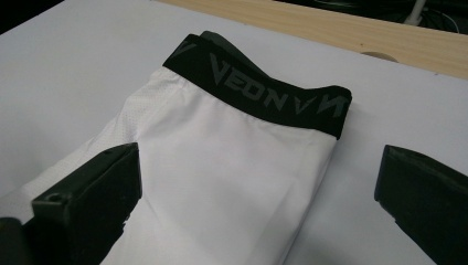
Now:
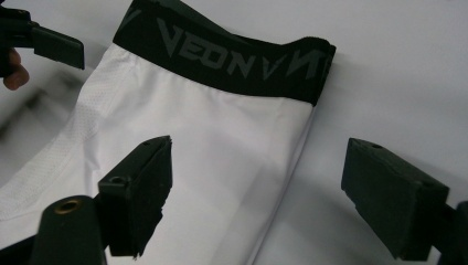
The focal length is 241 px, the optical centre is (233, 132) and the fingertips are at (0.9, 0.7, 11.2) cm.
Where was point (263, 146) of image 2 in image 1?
[293, 167]
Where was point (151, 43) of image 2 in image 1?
[201, 71]
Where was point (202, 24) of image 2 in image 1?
[246, 64]
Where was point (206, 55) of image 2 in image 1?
[247, 88]
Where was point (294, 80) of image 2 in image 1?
[323, 117]
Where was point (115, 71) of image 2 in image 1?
[163, 89]
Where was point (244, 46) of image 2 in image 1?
[279, 86]
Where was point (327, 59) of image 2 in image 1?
[349, 104]
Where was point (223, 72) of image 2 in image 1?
[260, 103]
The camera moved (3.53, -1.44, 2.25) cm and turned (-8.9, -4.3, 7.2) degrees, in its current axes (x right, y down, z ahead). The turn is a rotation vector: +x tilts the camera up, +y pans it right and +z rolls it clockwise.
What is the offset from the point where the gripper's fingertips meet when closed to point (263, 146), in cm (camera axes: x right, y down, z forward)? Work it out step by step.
Same point in image 1: (293, 167)
Lens distortion: small
With the camera's turn undone = (293, 167) rotated by (8.9, 4.3, -7.2) degrees = (314, 121)
Shift in x = 314 − 263 = 51 px
Pixels from centre = 314 − 233 = 81 px
Depth = (focal length × move right − pixels from centre × move ahead) ÷ shift = (241 × 3.53 − 81 × 2.25) ÷ 51 = (850.73 − 182.25) ÷ 51 = 668.48 ÷ 51 = 13.1 cm
Right of the camera = (x − centre x) × depth ÷ focal length = (263 − 233) × 13.1 ÷ 241 = 1.6 cm
Down from the camera = (y − centre y) × depth ÷ focal length = (146 − 132) × 13.1 ÷ 241 = 0.8 cm
From the fingertips = (right, down, depth) − fingertips = (1.6, 0.8, 13.1) − (0.9, 0.7, 11.2) = (0.7, 0.1, 1.9) cm
Is that point where the fingertips would close? no
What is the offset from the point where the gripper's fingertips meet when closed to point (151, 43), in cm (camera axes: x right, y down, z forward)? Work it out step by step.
Same point in image 1: (201, 71)
Lens distortion: small
With the camera's turn undone = (201, 71) rotated by (8.9, 4.3, -7.2) degrees = (208, 34)
Shift in x = 208 − 151 = 57 px
Pixels from centre = 208 − 233 = -25 px
Depth = (focal length × move right − pixels from centre × move ahead) ÷ shift = (241 × 3.53 − (-25) × 2.25) ÷ 57 = (850.73 − (-56.25)) ÷ 57 = 906.98 ÷ 57 = 15.9 cm
Right of the camera = (x − centre x) × depth ÷ focal length = (151 − 233) × 15.9 ÷ 241 = -5.4 cm
Down from the camera = (y − centre y) × depth ÷ focal length = (43 − 132) × 15.9 ÷ 241 = -5.9 cm
From the fingertips = (right, down, depth) − fingertips = (-5.4, -5.9, 15.9) − (0.9, 0.7, 11.2) = (-6.3, -6.6, 4.7) cm
Is that point where the fingertips would close? no
